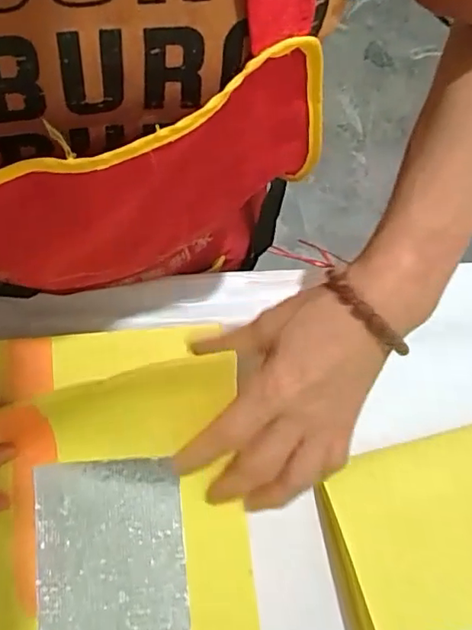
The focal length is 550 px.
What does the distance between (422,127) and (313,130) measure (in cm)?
11.8

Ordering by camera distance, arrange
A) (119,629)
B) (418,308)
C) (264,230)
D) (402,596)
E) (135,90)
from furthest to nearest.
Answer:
(264,230), (402,596), (119,629), (418,308), (135,90)

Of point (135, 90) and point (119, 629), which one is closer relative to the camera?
point (135, 90)

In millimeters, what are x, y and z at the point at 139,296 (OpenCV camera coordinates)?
(-76, -16, 434)

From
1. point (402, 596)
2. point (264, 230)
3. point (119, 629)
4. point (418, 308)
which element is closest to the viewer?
point (418, 308)

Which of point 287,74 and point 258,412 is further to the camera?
point 258,412

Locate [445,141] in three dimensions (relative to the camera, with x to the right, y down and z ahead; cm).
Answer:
(11.1, -9.6, 30.8)

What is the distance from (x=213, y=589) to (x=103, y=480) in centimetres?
8.8

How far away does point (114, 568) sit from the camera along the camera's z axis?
355 mm

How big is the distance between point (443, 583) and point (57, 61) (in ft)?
1.28

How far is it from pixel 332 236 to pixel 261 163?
1.25m

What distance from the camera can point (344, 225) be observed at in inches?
57.68

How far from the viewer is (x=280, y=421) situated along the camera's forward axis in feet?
1.06

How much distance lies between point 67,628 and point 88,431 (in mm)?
107

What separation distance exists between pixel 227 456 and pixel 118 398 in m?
0.07

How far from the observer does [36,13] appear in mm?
147

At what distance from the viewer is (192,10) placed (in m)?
0.16

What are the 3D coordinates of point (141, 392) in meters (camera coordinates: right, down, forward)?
(-0.060, 0.045, 0.350)

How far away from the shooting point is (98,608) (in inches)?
13.79

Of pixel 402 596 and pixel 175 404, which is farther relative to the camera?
pixel 402 596

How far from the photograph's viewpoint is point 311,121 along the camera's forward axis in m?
0.23

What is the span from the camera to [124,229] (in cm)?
25.0

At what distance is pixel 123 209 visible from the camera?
229 mm
